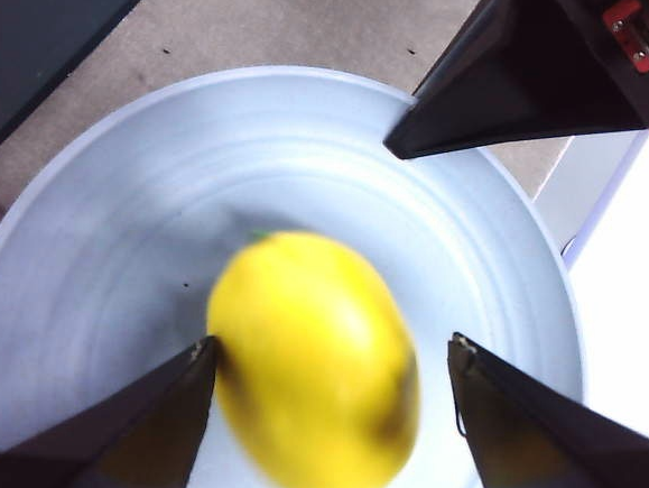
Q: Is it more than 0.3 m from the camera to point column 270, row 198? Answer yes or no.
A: no
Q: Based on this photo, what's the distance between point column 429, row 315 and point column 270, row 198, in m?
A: roughly 0.081 m
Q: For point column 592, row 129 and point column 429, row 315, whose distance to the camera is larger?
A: Probably point column 429, row 315.
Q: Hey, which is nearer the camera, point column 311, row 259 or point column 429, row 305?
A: The closer one is point column 311, row 259.
